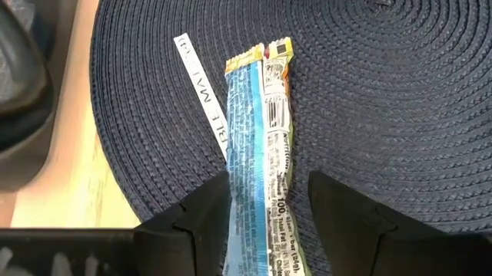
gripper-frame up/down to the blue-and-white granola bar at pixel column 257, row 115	up 2.3 cm
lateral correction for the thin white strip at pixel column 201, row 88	left 3.8 cm
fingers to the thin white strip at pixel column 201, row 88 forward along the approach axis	5.6 cm
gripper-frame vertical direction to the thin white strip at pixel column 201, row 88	up
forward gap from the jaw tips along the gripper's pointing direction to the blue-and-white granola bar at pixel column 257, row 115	3.2 cm
